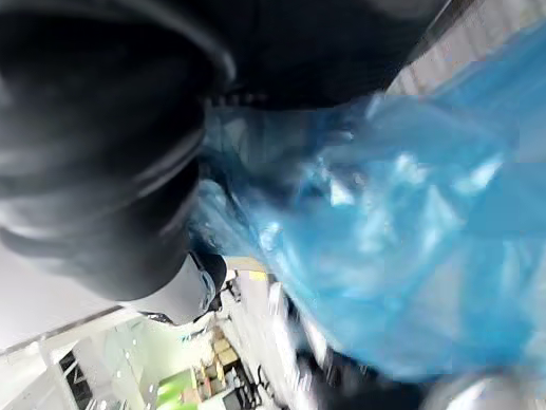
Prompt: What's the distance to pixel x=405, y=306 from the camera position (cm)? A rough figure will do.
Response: 9 cm.

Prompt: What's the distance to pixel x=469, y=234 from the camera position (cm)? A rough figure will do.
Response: 8 cm.

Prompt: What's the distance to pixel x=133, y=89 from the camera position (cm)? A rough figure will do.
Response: 5 cm.

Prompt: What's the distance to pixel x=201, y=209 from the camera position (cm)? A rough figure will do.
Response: 9 cm.

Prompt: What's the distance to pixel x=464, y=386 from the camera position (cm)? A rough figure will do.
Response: 10 cm.

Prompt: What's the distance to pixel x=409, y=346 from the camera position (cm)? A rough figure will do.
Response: 10 cm.

